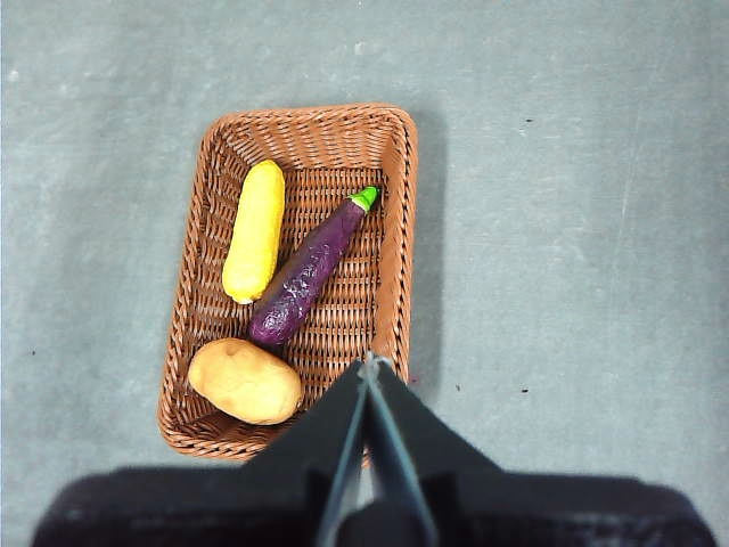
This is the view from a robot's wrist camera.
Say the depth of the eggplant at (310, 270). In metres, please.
About 0.417 metres.
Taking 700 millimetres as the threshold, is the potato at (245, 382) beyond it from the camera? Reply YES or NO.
NO.
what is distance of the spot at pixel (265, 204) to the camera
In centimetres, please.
About 44.2 centimetres.
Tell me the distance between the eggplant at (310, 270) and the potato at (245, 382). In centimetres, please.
About 10.0 centimetres.
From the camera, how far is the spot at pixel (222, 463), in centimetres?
About 42.7 centimetres.
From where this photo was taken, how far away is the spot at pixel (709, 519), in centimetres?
About 37.3 centimetres.
